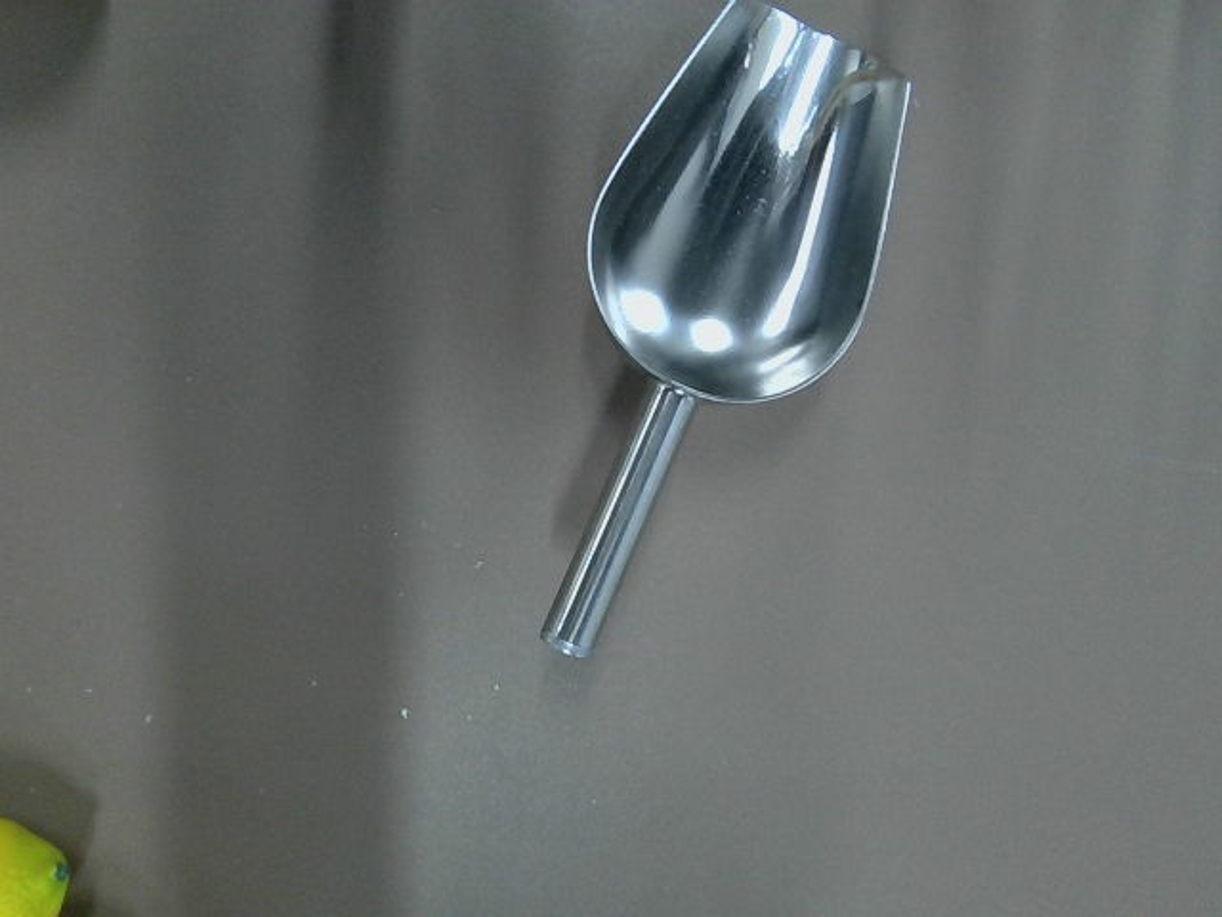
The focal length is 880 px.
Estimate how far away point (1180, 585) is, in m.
0.353
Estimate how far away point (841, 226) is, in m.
0.302
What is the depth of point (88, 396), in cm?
32.2
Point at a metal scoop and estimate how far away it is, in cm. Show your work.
Location: (745, 230)
Opposite edges: (542, 635), (839, 40)
Size in pixels = √((839 - 542)² + (635 - 40)²) = 665 px
Physical size ≈ 23.0 cm
Distance from the camera = focal length × physical size / size in pixels = 880 × 23.0 / 665 = 30.4 cm
